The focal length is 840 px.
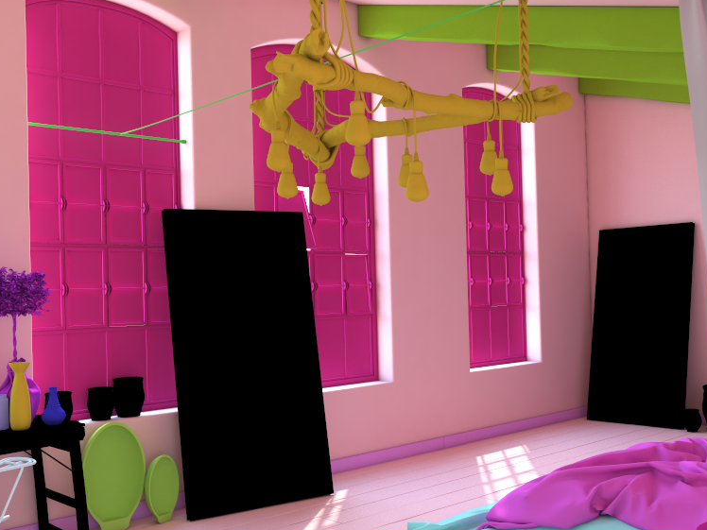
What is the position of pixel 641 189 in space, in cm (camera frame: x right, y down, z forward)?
(329, -86, 948)

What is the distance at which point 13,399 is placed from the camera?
4835 mm

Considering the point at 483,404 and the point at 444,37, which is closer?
the point at 444,37

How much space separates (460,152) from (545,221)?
1579mm

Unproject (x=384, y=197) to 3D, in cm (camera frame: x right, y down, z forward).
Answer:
(29, -62, 779)

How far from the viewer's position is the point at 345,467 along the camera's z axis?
7.23 m

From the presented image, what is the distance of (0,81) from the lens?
545 cm

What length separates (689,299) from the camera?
29.1 feet

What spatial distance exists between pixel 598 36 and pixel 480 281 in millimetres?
3612

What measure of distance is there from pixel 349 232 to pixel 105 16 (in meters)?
2.76

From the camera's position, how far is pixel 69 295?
5.91m

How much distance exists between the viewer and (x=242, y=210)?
6.65 m

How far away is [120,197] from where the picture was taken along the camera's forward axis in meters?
6.20

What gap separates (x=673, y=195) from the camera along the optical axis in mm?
9189

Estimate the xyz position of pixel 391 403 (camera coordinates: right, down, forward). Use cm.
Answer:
(35, 127, 766)

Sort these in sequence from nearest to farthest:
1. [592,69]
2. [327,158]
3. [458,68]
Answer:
[327,158] < [592,69] < [458,68]

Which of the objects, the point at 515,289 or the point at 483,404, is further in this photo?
the point at 515,289

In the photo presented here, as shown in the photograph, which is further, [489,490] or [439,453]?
[439,453]

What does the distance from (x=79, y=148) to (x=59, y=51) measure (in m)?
0.68

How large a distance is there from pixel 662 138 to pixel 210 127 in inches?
211

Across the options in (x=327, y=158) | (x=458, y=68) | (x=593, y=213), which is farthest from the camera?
(x=593, y=213)

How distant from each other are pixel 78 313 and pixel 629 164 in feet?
21.2

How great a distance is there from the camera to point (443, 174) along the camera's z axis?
27.1 feet
